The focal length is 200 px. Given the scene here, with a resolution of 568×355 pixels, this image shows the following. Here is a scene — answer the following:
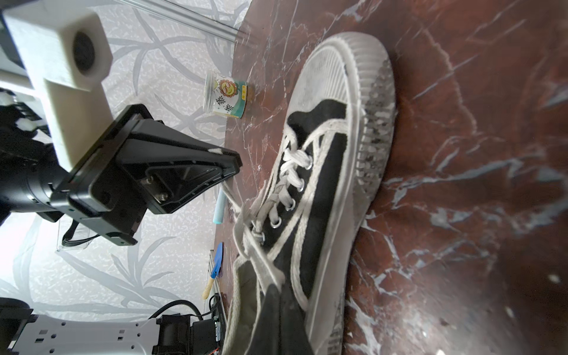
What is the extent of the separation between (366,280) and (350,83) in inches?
4.62

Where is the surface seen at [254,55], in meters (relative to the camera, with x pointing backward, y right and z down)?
(-0.423, -0.048, -0.244)

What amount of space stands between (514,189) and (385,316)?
3.50 inches

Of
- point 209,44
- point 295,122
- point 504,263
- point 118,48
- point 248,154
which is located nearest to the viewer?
point 504,263

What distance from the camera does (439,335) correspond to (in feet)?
0.311

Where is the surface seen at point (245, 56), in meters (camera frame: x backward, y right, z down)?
(-0.500, -0.080, -0.287)

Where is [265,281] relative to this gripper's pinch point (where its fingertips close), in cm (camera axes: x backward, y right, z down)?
(-2.0, -0.6, 0.4)

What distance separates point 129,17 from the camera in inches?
22.94

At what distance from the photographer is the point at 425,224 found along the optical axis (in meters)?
0.104

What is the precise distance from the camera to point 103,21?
1.845 ft

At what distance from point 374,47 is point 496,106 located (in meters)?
0.066

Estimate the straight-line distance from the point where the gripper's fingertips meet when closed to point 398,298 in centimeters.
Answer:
7.4

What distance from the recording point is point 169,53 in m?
0.634

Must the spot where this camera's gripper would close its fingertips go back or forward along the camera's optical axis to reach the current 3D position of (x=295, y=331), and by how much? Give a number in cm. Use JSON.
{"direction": "back", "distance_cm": 3.0}

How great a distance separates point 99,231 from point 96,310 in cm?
77.6

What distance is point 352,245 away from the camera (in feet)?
0.481

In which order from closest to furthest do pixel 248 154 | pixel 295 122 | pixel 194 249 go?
pixel 295 122
pixel 248 154
pixel 194 249

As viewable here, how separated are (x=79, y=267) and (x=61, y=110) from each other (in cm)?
75.9

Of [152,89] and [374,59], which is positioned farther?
[152,89]

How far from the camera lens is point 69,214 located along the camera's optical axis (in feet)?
0.421

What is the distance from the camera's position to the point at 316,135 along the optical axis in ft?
0.399

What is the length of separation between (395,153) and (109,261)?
0.850m

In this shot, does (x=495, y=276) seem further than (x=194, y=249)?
No

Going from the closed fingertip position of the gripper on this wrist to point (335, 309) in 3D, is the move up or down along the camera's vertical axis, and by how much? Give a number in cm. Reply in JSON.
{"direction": "down", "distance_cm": 3.3}

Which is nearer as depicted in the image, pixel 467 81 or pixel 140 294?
pixel 467 81

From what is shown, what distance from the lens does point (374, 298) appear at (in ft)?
0.417

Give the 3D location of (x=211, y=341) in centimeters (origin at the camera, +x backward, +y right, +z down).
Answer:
(-44.9, -14.8, 34.1)
